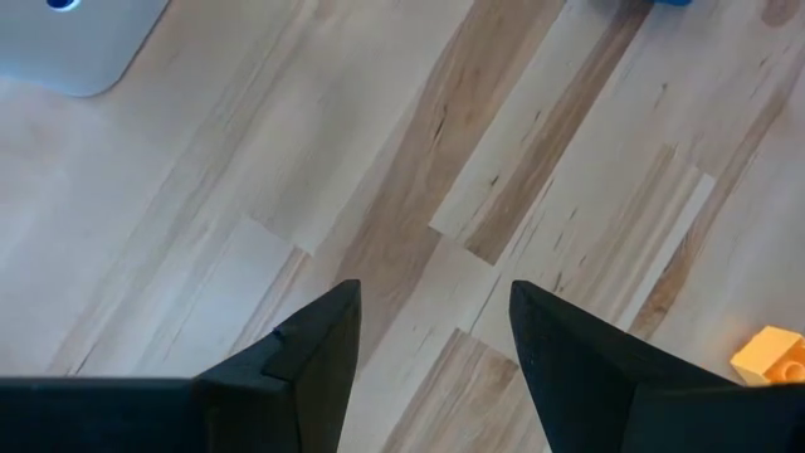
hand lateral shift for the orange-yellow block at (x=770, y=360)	187 mm to the right.
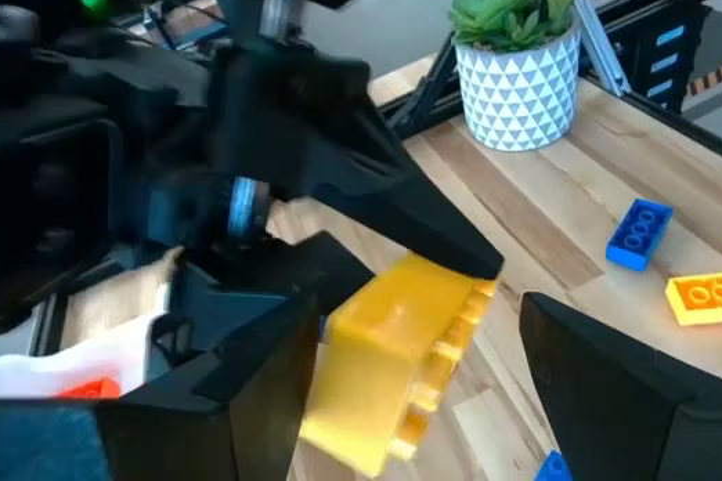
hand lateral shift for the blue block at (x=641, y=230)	209 mm to the right.
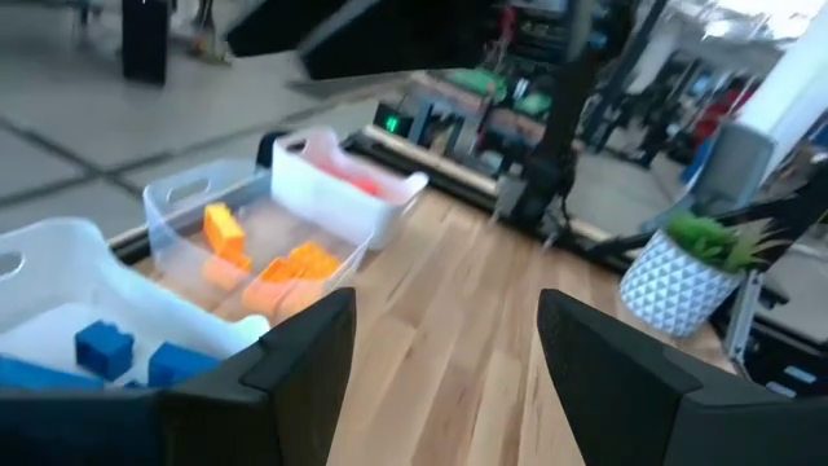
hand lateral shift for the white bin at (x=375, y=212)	63 mm to the left.
